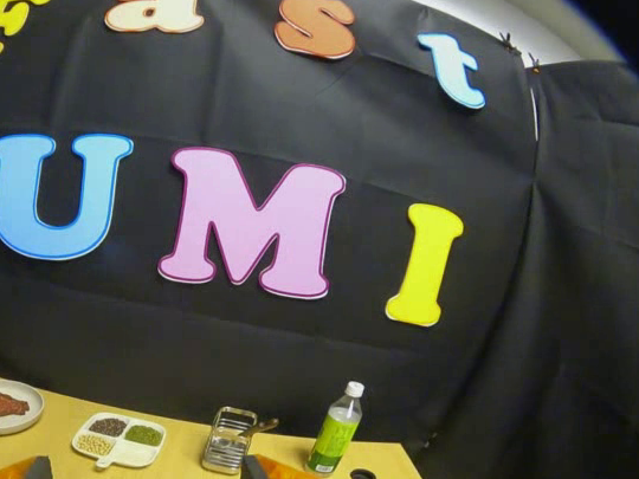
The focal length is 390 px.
The spot at pixel (233, 40) is less than 10 inches from camera, true?
no
Find the depth of the spot at pixel (273, 59). Use inches.
Around 31.1 inches.
From the camera, how far is the spot at pixel (213, 285) (inches)?
29.8 inches, roughly.
